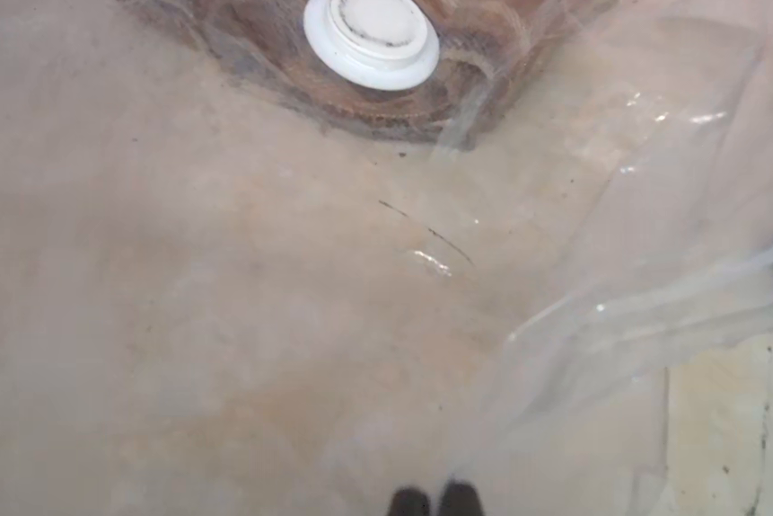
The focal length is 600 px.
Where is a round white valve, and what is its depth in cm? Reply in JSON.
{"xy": [370, 31], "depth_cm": 24.2}
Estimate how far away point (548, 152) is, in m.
0.258
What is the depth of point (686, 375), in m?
0.192
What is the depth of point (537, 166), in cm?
25.2
